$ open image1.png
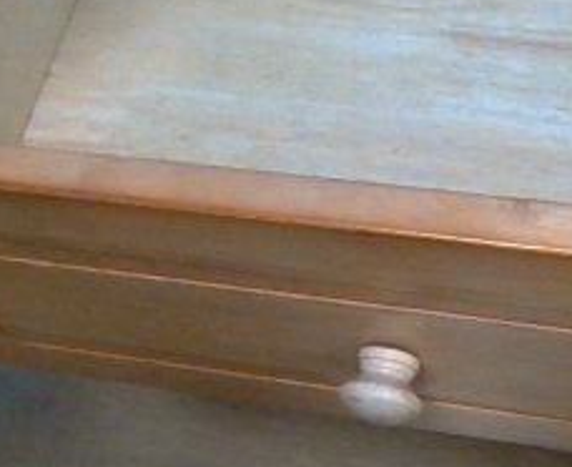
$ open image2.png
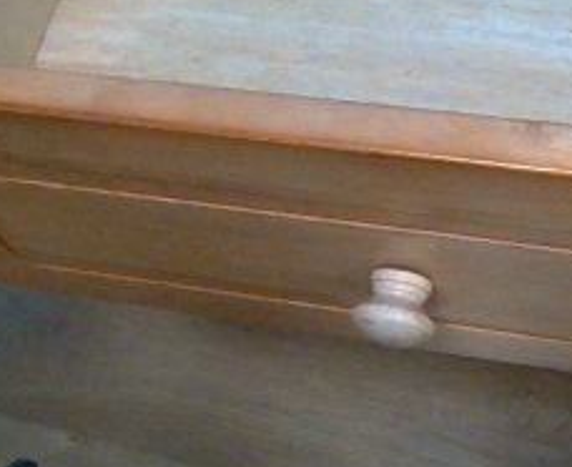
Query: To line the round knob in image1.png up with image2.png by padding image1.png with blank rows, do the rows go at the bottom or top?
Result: bottom
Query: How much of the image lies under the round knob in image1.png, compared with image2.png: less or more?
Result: less
